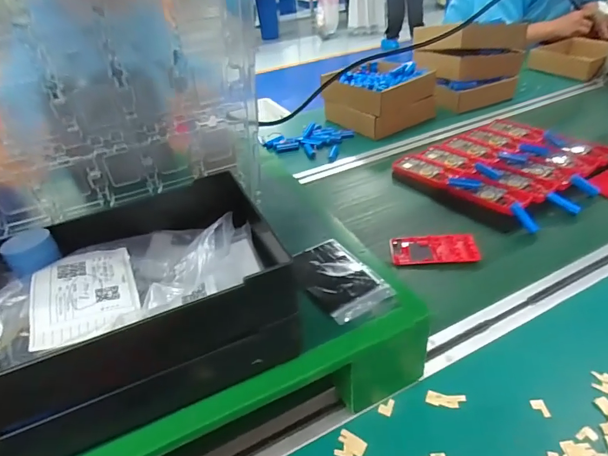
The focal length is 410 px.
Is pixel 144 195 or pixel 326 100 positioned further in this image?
pixel 326 100

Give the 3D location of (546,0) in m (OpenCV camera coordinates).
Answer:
(0.780, -0.733, 1.328)

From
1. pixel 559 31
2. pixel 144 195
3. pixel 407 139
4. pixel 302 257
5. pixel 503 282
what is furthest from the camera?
pixel 559 31

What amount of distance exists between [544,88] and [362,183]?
2.145ft

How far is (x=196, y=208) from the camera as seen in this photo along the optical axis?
446 millimetres

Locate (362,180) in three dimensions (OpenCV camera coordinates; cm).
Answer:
(11.6, -9.3, 81.3)

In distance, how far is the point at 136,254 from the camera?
37.2 centimetres

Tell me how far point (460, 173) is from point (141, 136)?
0.585 metres

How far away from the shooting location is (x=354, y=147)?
0.911 meters

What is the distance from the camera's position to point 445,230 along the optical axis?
679 mm

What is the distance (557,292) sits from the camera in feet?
1.714

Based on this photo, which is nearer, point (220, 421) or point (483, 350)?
point (220, 421)

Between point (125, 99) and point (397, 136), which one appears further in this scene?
point (397, 136)

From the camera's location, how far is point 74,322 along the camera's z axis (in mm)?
286

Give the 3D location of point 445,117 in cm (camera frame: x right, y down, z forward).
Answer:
(33.2, -26.0, 96.8)

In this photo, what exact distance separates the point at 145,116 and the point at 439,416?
397mm

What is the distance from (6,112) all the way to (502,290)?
67.0 cm

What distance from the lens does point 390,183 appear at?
2.599 ft

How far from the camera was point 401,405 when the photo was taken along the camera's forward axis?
1.407 feet

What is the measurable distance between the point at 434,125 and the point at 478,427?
71.6 cm

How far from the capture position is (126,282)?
1.062 ft

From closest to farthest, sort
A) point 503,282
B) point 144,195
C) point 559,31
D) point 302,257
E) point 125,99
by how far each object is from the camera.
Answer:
point 125,99 < point 144,195 < point 302,257 < point 503,282 < point 559,31

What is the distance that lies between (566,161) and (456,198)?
0.230 m
